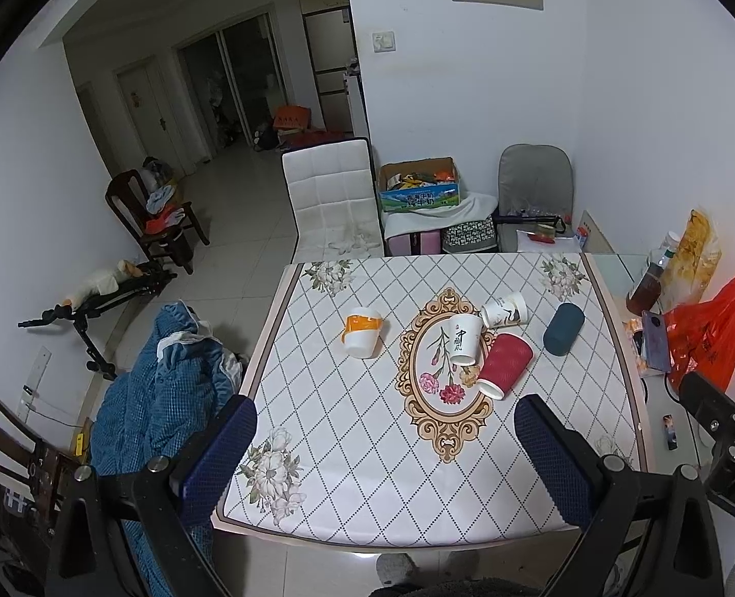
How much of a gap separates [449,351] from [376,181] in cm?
104.8

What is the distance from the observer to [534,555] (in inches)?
30.95

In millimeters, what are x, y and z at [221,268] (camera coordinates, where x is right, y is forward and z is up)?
(-1153, 2287, 240)

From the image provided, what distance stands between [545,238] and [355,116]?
2016mm

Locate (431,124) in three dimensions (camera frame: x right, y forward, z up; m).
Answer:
(0.286, 1.277, 0.812)

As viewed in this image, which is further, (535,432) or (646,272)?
(646,272)

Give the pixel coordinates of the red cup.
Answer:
[505, 365]

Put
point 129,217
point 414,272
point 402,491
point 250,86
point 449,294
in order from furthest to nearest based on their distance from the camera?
point 250,86 > point 129,217 > point 414,272 > point 449,294 > point 402,491

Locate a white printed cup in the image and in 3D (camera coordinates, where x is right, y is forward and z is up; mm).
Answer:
[464,339], at (195, 607, -82)

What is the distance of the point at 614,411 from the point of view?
0.48 metres

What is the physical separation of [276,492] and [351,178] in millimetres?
1285

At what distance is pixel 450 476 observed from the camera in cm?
48.6

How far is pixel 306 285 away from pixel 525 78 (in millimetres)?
1280

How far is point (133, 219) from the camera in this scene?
2014 millimetres

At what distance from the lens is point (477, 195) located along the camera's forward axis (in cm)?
138.5

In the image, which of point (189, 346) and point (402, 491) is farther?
point (189, 346)

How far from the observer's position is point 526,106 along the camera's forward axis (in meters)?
1.11

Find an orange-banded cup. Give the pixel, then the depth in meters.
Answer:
(363,331), 0.655 meters

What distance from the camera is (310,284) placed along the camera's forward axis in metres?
0.87

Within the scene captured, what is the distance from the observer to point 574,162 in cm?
122.6
